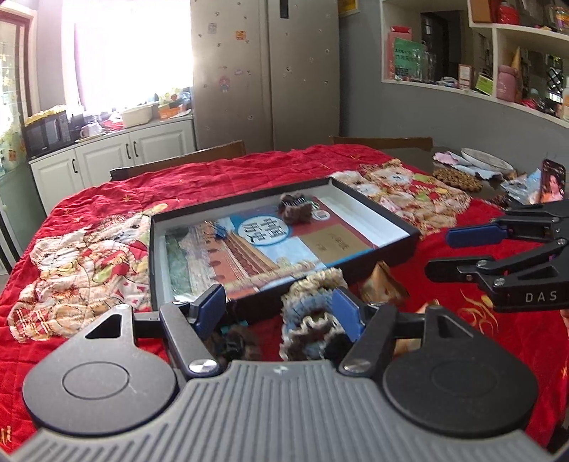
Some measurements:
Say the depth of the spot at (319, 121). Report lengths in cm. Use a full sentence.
The camera sees the spot at (319, 121) at a depth of 159 cm.
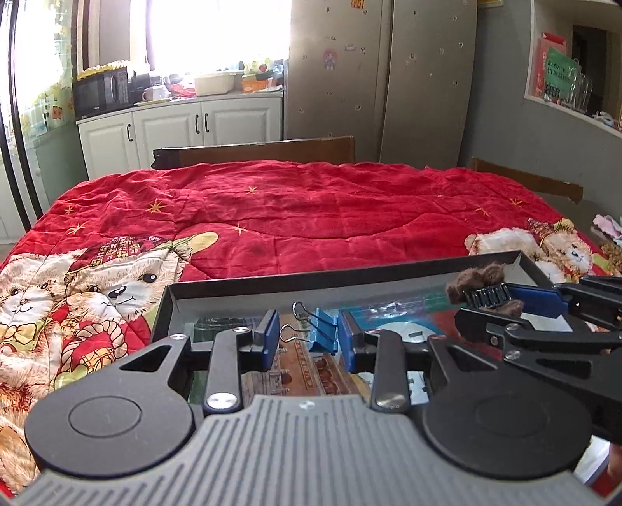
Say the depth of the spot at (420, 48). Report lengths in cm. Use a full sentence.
The camera sees the spot at (420, 48) at a depth of 103 cm.
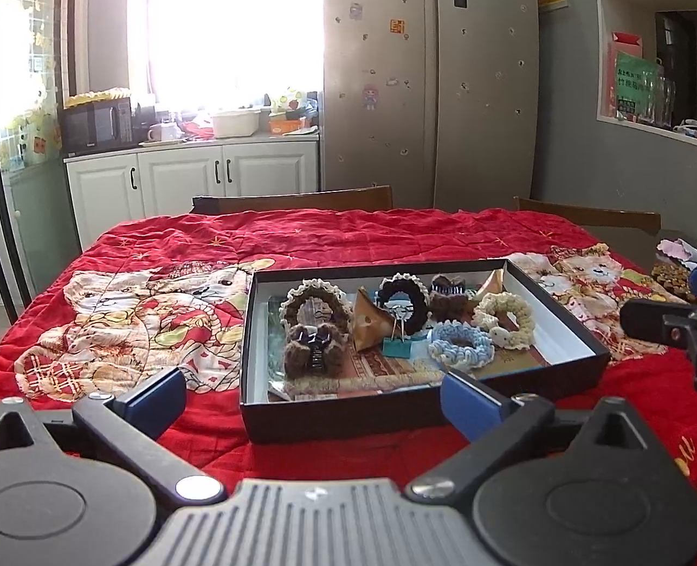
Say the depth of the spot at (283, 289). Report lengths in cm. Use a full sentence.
The camera sees the spot at (283, 289) at a depth of 46 cm.
